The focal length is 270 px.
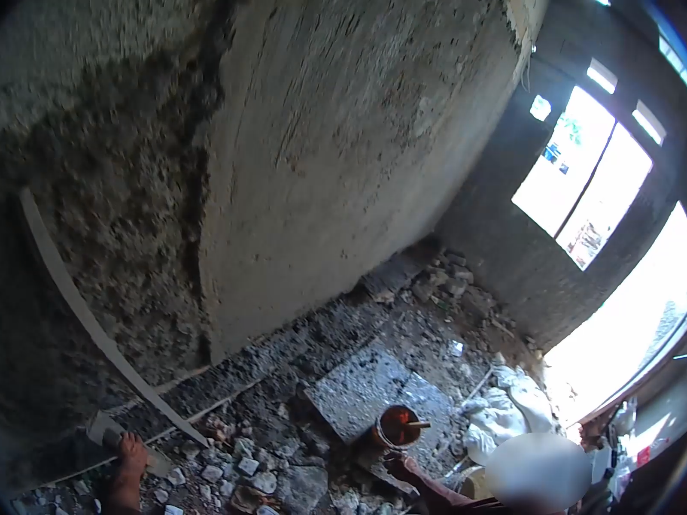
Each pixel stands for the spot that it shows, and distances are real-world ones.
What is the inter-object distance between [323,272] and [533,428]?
1.806 metres

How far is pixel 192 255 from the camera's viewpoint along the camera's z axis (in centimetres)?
54.0

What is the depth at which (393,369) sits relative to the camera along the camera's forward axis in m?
1.532

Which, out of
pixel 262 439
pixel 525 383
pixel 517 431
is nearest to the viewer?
pixel 262 439

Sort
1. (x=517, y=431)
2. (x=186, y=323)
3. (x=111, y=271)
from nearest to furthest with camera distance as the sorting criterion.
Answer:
1. (x=111, y=271)
2. (x=186, y=323)
3. (x=517, y=431)

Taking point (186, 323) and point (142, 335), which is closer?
point (142, 335)

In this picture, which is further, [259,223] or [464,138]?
[464,138]

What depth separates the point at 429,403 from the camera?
143.1cm

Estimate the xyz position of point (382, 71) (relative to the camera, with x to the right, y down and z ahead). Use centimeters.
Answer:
(10.7, -47.7, 55.1)

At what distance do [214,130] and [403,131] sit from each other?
0.672 m

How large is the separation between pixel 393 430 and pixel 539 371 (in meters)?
2.112

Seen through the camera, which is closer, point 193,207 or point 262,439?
point 193,207

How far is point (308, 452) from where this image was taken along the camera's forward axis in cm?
103.8

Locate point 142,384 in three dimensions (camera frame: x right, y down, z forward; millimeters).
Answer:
(-538, 343, 498)

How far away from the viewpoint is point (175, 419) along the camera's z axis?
0.636 meters

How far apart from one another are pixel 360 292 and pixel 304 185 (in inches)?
48.85

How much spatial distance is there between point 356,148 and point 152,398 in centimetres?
93.5

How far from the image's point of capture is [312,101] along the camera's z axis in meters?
0.485

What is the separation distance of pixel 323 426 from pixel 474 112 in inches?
75.51

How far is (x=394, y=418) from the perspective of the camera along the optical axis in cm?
115.7

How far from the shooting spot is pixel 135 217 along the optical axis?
365mm

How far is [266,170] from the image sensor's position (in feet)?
1.767

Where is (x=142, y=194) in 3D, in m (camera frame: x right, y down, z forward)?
(-0.344, -0.111, 0.350)
